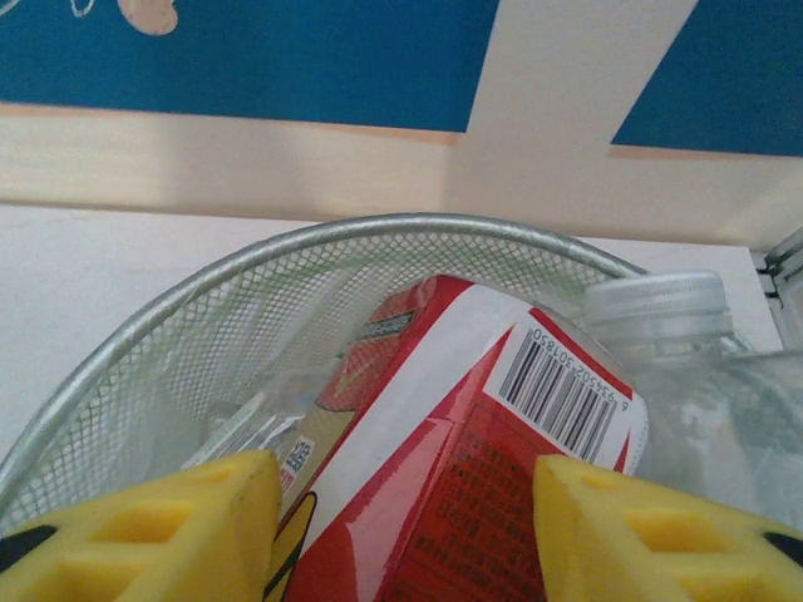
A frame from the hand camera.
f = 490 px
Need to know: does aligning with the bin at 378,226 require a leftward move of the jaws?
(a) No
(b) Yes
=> b
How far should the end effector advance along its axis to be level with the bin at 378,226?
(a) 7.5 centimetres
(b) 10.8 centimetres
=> b
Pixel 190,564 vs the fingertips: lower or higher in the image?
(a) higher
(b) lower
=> b
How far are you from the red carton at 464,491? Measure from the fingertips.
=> 1.2 centimetres.
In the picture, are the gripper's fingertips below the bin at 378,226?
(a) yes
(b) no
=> a
